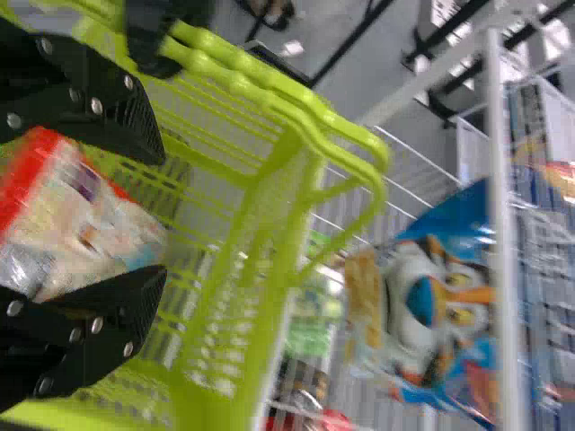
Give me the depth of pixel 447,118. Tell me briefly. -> I'd say 205.9 cm.
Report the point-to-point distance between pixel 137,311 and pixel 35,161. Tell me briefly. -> ~19.3 cm
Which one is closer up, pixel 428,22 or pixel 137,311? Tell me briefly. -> It's pixel 137,311.
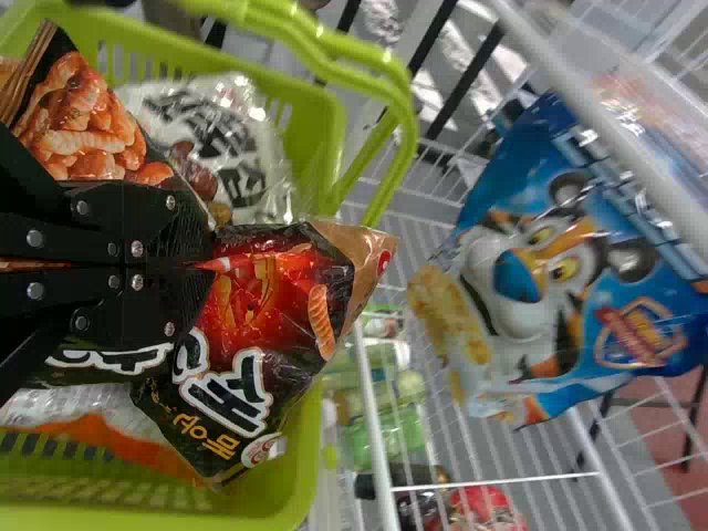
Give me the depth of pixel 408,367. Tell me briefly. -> I'd say 69.6 cm.
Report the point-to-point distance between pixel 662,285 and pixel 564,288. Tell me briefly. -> ~6.7 cm
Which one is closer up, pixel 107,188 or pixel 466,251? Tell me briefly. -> It's pixel 107,188.
